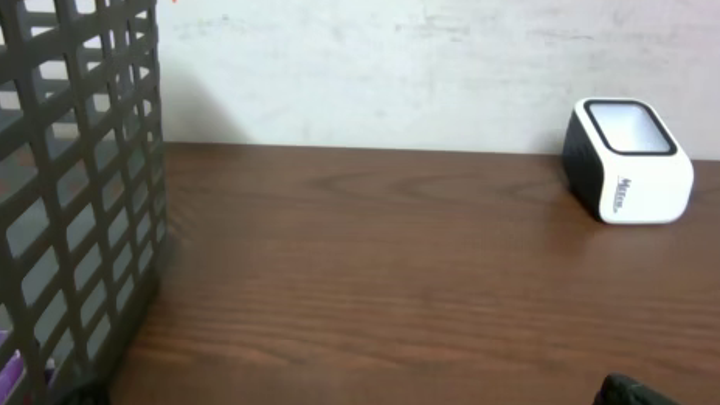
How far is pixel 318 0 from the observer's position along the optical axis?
0.539m

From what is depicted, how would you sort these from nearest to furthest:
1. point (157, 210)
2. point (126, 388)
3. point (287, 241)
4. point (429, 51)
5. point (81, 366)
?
1. point (81, 366)
2. point (126, 388)
3. point (157, 210)
4. point (287, 241)
5. point (429, 51)

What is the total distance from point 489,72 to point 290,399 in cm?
43.2

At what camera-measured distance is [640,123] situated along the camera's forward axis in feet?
1.665

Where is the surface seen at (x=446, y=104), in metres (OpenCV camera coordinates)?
(0.100, -0.114, 0.597)

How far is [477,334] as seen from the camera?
1.136ft

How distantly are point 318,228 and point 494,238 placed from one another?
0.157 m

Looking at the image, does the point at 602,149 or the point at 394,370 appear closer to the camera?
the point at 394,370

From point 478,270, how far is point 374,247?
8.9 centimetres

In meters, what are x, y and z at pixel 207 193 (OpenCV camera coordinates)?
(-0.154, -0.009, 0.506)

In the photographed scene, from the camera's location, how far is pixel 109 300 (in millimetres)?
279

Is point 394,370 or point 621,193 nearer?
point 394,370

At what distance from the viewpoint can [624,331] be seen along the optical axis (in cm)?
35.4

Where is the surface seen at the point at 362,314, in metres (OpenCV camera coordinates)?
(0.001, 0.080, 0.359)

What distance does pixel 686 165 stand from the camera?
46.3cm

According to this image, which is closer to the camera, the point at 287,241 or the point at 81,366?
the point at 81,366

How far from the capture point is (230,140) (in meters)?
0.616

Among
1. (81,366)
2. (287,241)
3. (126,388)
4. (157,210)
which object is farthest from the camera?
(287,241)

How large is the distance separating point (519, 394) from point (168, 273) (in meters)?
0.269

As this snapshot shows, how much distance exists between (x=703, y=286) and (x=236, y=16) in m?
0.508

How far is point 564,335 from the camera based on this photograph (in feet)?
1.143

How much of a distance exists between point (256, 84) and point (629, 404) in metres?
0.551

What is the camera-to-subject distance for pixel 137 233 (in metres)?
0.312
